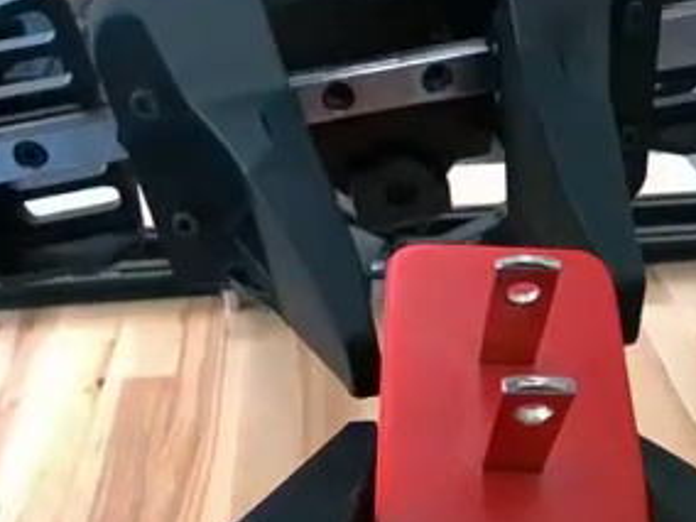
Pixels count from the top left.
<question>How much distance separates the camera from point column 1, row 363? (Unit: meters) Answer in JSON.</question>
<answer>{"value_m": 0.540}</answer>
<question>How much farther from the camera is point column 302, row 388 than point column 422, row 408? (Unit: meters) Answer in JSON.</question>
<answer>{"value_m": 0.414}</answer>
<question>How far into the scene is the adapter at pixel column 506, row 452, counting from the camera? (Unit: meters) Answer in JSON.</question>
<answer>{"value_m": 0.082}</answer>
